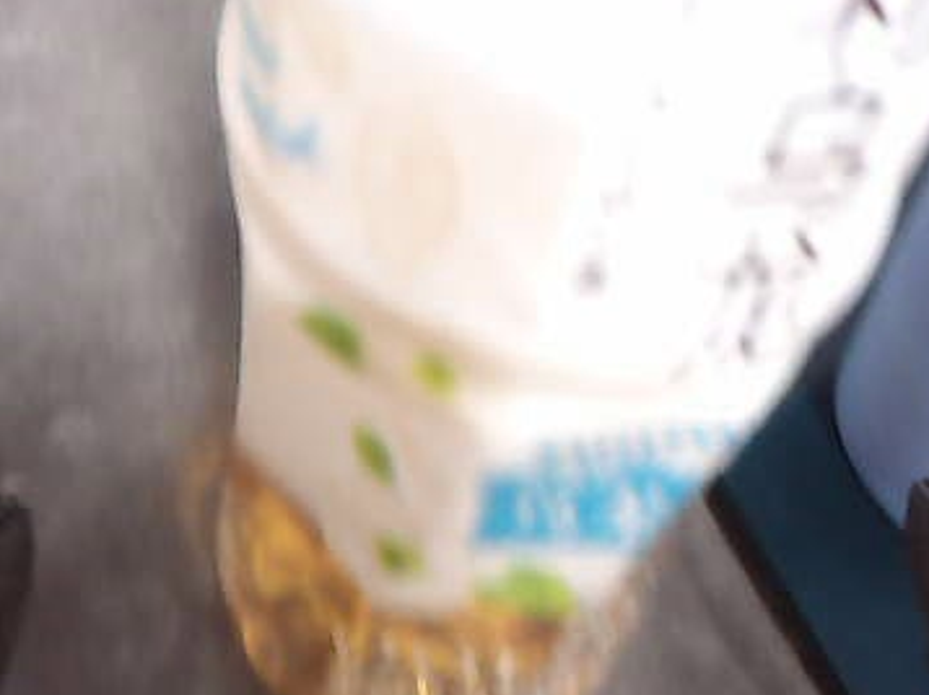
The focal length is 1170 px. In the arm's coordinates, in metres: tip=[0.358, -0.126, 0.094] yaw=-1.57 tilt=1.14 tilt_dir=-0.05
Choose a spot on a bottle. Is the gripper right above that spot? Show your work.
Bottle: pixel (507, 162)
Going straight down, the gripper lands at: (475, 552)
Error right in the picture ≈ -0.005 m (measured in the arm's xy plane; from this camera angle, the point appears right of the landing spot)
Error up in the picture ≈ -0.006 m (measured in the arm's xy plane; from this camera angle, the point appears above the landing spot)
Picture right, in the arm's axes = (cos(yaw), sin(yaw)) = (cos(-1.57), sin(-1.57)) = (0.001, -1.000)
Picture up, in the arm's axes = (-sin(yaw), cos(yaw)) = (1.000, 0.001)
Move = error right · picture right + error up · picture up = -0.005 · (0.001, -1.000) + (-0.006) · (1.000, 0.001) = (-0.006, 0.005) m
Target = tip + move = (0.358, -0.126) + (-0.006, 0.005) = (0.352, -0.121) m
Distance to move = √((-0.006)² + 0.005²) = 0.008 m
Lined up (within 0.02 m)? 0.008 < 0.02, so yes
